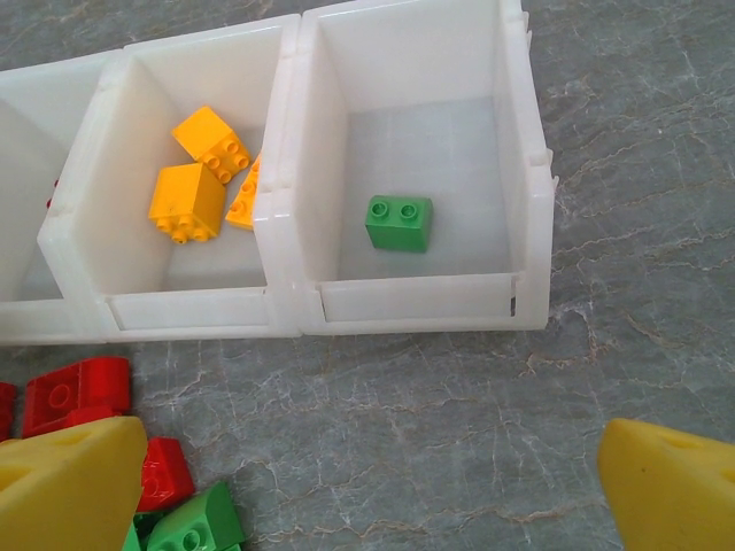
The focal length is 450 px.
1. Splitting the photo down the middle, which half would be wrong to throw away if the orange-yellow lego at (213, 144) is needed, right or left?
left
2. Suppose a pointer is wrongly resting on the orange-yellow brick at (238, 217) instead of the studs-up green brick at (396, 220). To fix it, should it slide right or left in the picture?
right
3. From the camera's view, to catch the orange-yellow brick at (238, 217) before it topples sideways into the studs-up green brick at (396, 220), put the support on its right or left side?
right
